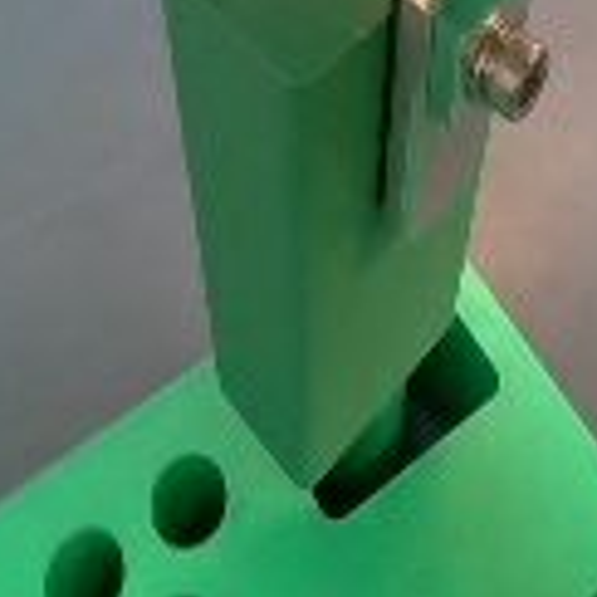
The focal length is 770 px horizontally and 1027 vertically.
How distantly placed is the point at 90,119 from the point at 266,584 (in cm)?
21.3

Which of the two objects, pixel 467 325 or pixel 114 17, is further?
pixel 114 17

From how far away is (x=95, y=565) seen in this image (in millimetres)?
226

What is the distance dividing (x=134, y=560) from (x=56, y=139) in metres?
0.191

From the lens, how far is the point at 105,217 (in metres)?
0.332

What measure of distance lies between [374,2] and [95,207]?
0.236 meters

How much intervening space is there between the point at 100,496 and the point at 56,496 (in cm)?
1.3

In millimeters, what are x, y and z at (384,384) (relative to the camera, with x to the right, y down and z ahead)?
(22, 16, 194)

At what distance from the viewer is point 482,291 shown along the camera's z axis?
0.243 meters

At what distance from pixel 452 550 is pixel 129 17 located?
10.77 inches

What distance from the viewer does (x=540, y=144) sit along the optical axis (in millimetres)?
335

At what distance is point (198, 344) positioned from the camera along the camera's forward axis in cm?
30.0

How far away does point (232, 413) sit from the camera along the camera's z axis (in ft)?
0.755

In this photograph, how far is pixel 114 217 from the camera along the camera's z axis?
331 mm

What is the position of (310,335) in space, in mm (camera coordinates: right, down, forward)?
(3, 5, 154)

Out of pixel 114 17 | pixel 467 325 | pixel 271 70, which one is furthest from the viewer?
pixel 114 17

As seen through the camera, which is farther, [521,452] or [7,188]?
[7,188]

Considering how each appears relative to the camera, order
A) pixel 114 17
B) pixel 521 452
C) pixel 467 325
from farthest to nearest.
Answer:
pixel 114 17 > pixel 467 325 > pixel 521 452

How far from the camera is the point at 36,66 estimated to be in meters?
0.378

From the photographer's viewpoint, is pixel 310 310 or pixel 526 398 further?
pixel 526 398

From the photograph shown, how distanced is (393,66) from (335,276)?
35mm

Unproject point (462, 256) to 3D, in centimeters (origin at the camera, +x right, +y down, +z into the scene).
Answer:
(4.1, -0.8, 19.0)

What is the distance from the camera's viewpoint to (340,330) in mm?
161
